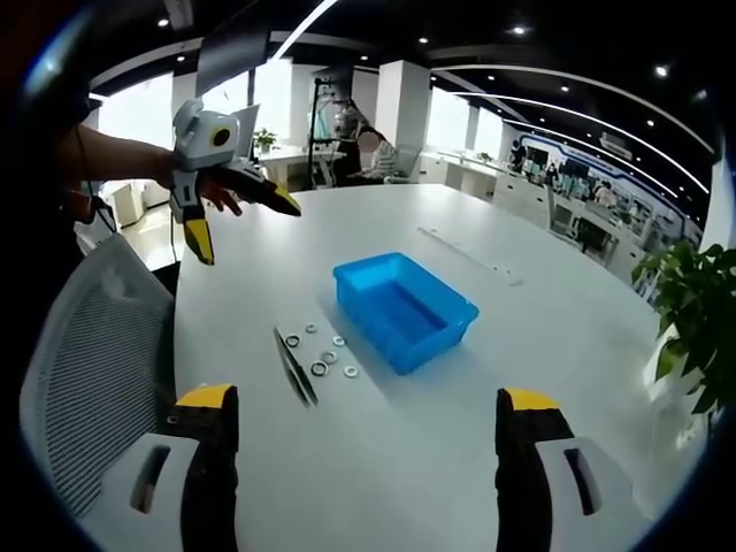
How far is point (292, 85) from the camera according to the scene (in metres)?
2.826

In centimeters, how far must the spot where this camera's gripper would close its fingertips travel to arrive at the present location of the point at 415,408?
12.5

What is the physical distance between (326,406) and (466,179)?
11.382 ft

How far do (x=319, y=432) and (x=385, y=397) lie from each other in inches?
3.08

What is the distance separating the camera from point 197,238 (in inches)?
7.57

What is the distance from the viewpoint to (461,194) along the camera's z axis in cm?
107.4

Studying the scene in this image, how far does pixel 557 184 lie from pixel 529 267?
16.806ft

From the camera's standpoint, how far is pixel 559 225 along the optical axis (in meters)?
1.875

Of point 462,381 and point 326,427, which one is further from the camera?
point 462,381

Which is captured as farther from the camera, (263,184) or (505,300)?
(505,300)

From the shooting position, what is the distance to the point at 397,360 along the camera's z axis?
0.247 m

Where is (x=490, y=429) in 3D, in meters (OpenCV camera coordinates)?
(0.126, 0.155, 0.197)

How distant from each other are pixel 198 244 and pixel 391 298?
0.891ft

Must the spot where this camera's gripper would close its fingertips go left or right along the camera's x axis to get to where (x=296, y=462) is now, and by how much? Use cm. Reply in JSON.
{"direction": "left", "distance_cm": 6.8}

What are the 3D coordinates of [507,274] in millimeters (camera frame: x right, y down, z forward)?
(299, -16, 469)

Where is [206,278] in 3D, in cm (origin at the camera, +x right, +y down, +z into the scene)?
(-29.1, -0.5, 36.3)

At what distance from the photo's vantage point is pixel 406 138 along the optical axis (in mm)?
3830

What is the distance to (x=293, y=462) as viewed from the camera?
0.530 ft

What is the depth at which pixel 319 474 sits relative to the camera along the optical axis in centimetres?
15.6

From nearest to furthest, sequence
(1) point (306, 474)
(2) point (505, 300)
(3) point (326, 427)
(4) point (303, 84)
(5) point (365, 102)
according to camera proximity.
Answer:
(1) point (306, 474) < (3) point (326, 427) < (2) point (505, 300) < (4) point (303, 84) < (5) point (365, 102)

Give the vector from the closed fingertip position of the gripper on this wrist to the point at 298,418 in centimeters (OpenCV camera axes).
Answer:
(-7.3, 7.0, 7.5)

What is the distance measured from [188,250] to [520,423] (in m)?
0.620

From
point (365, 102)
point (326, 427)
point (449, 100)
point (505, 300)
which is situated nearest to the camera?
point (326, 427)

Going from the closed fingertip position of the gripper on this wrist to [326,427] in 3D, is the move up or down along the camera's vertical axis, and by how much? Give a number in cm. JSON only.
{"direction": "down", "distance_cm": 7.5}

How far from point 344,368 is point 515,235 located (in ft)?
2.383

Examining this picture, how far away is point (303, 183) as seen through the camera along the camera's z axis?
260.9cm

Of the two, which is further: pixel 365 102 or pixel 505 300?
pixel 365 102
